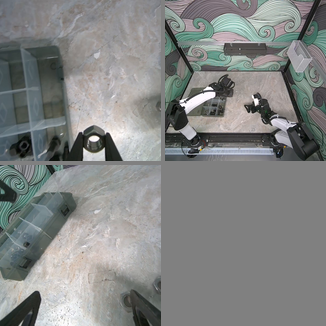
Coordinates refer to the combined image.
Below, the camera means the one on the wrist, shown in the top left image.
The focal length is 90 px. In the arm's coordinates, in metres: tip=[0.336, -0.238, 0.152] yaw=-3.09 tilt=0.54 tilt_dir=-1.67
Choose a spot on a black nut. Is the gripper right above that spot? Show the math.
Black nut: at (23, 145)
Spot straight below the gripper: (92, 136)
Error right in the picture ≈ -0.141 m
Error up in the picture ≈ -0.069 m
Picture right, in the arm's axes = (cos(yaw), sin(yaw)) = (cos(-3.09), sin(-3.09)) = (-0.999, -0.052)
Picture up, in the arm's axes = (-sin(yaw), cos(yaw)) = (0.052, -0.999)
Move = error right · picture right + error up · picture up = -0.141 · (-0.999, -0.052) + (-0.069) · (0.052, -0.999) = (0.137, 0.076) m
Target = tip + move = (0.336, -0.238) + (0.137, 0.076) = (0.473, -0.162) m
Distance to move = √(0.137² + 0.076²) = 0.157 m
Lined up (within 0.02 m)? 0.157 ≥ 0.02, so no
